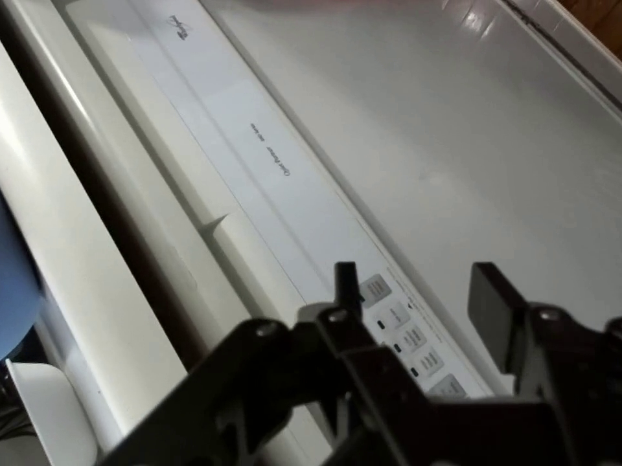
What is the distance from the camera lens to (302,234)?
33.3 centimetres

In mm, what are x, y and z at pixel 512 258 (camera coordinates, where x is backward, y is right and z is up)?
(-402, 173, -22)

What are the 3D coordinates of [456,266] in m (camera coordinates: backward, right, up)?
(-0.373, 0.115, -0.027)

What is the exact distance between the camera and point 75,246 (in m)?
0.247

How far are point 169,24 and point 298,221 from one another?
0.210 metres

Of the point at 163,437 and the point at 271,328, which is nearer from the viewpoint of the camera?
the point at 163,437

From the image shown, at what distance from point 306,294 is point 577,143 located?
1.395ft

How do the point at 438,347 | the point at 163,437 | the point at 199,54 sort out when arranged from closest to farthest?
the point at 163,437 → the point at 438,347 → the point at 199,54

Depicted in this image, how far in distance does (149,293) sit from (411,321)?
6.79 inches

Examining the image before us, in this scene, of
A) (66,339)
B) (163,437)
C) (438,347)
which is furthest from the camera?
(438,347)

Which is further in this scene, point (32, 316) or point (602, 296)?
point (602, 296)

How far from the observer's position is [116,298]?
0.782 ft

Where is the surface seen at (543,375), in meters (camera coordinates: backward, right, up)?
(-0.095, 0.047, -0.029)

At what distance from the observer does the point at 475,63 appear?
1.861 ft

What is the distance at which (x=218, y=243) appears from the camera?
32.2 cm

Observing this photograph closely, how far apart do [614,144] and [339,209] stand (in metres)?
0.444

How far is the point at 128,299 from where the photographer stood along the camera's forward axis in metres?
0.239

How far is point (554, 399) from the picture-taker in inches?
3.40

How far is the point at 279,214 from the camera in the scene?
0.337 meters

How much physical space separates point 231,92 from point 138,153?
0.105 meters

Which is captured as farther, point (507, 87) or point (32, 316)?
point (507, 87)

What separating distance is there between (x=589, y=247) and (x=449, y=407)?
1.418 feet

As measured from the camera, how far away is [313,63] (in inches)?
17.68
